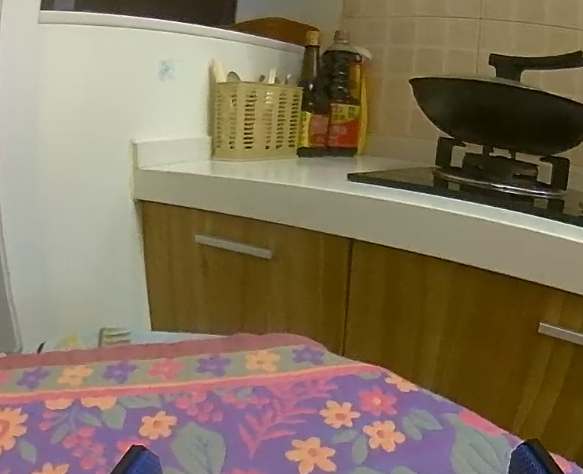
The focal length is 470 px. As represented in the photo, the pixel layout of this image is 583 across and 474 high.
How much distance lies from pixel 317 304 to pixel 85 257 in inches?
14.85

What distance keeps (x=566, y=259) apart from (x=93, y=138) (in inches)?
25.50

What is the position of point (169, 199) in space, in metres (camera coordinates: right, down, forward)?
(-0.186, -0.061, 0.705)

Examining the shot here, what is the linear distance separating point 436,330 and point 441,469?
0.267 metres

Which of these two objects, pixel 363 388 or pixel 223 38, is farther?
pixel 223 38

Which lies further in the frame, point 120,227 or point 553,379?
point 120,227

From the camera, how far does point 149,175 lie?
2.372 feet

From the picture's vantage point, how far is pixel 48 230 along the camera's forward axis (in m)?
0.630

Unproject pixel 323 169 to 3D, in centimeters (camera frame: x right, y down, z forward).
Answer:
(4.9, -10.8, 74.1)

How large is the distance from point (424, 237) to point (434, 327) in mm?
104

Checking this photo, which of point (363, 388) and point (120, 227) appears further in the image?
point (120, 227)

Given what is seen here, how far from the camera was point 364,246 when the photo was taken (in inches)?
20.78

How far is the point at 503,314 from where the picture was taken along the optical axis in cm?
44.0

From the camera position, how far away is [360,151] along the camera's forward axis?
1.097 metres

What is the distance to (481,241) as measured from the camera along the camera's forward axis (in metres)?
0.430

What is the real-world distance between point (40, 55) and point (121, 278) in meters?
0.390

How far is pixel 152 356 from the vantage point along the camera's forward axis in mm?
367

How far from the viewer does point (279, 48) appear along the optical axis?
0.960m

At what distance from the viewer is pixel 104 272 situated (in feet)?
2.382

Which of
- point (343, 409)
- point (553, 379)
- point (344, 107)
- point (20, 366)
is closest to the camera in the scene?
point (343, 409)

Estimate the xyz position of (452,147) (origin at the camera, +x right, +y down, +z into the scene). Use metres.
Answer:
(0.266, -0.158, 0.756)

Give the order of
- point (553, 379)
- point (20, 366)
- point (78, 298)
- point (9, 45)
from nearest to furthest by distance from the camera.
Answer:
point (20, 366), point (553, 379), point (9, 45), point (78, 298)

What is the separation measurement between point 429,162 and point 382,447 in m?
0.882
